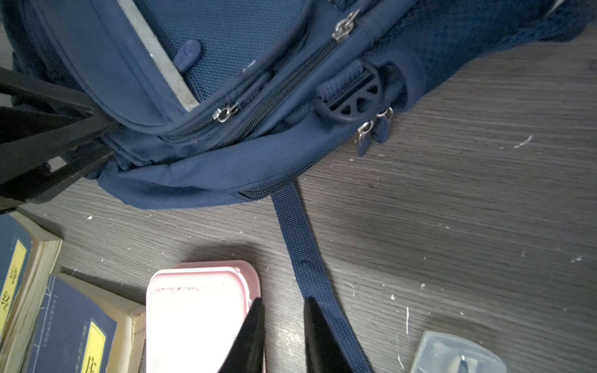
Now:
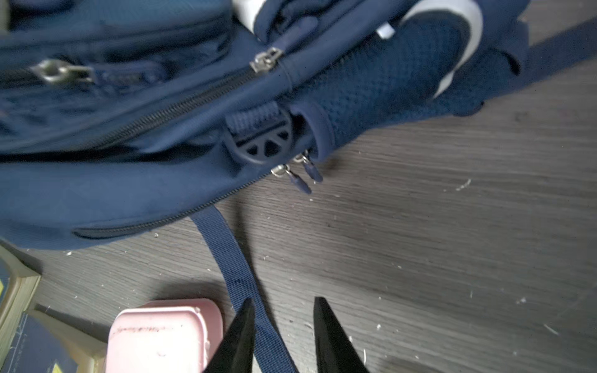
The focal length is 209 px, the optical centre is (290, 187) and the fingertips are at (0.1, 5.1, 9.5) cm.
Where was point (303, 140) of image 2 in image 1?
[392, 90]
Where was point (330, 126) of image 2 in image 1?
[422, 68]
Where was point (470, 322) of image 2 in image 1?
[520, 281]
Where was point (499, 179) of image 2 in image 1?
[565, 135]
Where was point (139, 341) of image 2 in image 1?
[180, 299]
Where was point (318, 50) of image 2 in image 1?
out of view
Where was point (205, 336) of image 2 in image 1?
[247, 295]
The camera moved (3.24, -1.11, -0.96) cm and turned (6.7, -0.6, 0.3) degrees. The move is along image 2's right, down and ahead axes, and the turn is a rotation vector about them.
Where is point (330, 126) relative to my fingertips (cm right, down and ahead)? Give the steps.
Match in image 1: (422, 68)
Lens distortion: small
With the camera's turn undone = (422, 68) rotated by (-6.7, 0.6, -0.3) degrees = (417, 97)
Shift in x = 417 - 330 = 87 px
Pixels from centre = 417 - 290 = 127 px
Depth = (focal length * move right - pixels from centre * move ahead) / shift = (209 * 3.24 - 127 * (-0.96)) / 87 = (677.16 - (-121.92)) / 87 = 799.08 / 87 = 9.2 cm
Right of the camera: about 1.8 cm
Down from the camera: about -2.5 cm
Offset = (right, down, depth) - fingertips = (1.8, -2.5, 9.2) - (0.1, 5.1, 9.5) = (1.7, -7.6, -0.3) cm
Is that point where the fingertips would close? no
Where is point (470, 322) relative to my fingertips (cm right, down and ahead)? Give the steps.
Match in image 1: (520, 281)
Lens distortion: small
With the camera's turn undone = (520, 281) rotated by (-6.7, 0.6, -0.3) degrees = (540, 312)
Shift in x = 540 - 470 = 70 px
Pixels from centre = 540 - 290 = 250 px
Depth = (focal length * move right - pixels from centre * move ahead) / shift = (209 * 3.24 - 250 * (-0.96)) / 70 = (677.16 - (-240)) / 70 = 917.16 / 70 = 13.1 cm
Right of the camera: about 11.4 cm
Down from the camera: about 7.9 cm
Offset = (right, down, depth) - fingertips = (11.4, 7.9, 13.1) - (0.1, 5.1, 9.5) = (11.3, 2.8, 3.6) cm
Is that point where the fingertips would close? no
